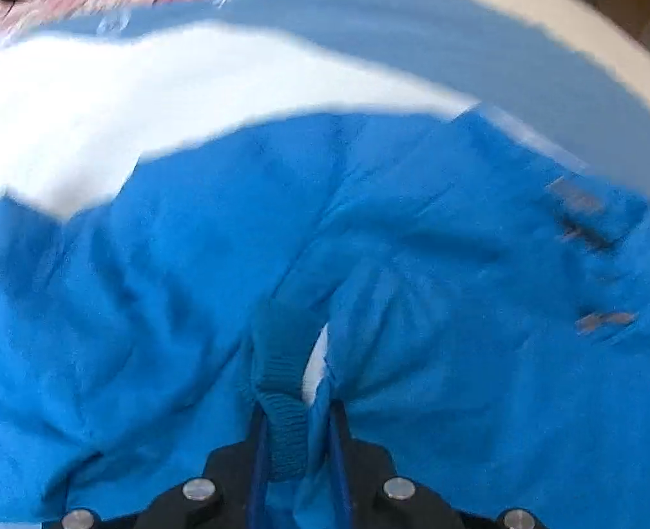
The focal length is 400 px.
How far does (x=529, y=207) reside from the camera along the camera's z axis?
0.666 feet

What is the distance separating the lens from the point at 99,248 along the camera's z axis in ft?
0.503

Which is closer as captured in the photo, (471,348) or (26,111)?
(471,348)

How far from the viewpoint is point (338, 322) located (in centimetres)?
15.5

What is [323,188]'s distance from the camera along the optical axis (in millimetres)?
186

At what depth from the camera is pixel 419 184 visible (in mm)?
194

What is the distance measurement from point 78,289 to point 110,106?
0.161 metres

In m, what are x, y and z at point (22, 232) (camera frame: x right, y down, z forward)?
(-0.135, -0.020, 0.140)

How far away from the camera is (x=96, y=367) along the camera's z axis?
12.5 cm

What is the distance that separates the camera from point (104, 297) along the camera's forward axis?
0.460 feet

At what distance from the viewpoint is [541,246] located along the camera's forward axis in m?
0.196

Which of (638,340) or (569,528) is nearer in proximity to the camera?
(569,528)

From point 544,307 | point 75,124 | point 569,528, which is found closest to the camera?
point 569,528

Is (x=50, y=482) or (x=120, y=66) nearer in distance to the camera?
(x=50, y=482)

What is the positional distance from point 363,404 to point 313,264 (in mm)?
63

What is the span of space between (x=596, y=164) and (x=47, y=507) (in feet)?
1.410

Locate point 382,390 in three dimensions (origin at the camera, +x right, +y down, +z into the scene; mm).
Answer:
(23, 49, 149)

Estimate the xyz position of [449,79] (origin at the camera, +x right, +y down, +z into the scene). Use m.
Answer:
(0.103, -0.155, 0.290)

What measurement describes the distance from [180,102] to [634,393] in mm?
338

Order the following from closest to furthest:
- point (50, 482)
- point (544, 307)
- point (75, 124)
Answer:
point (50, 482)
point (544, 307)
point (75, 124)

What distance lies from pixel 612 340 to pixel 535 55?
345 mm

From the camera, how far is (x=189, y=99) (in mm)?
238

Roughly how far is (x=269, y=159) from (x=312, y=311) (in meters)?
0.079
